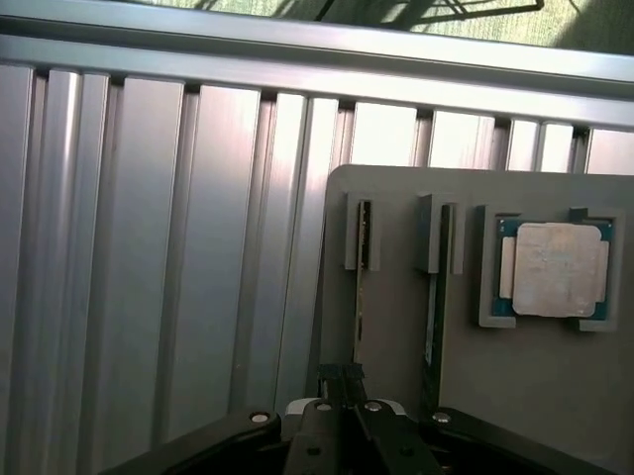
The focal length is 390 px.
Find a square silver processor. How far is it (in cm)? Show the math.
Position in the image: (558, 259)
Edge pixels: (502, 266), (606, 273)
Size in pixels = √((606 - 502)² + (273 - 266)²) = 104 px
Physical size ≈ 4.9 cm
Depth = focal length × physical size / size in pixels = 390 × 4.9 / 104 = 18.4 cm
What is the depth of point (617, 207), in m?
0.190
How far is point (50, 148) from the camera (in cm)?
20.1
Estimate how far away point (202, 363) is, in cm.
20.2
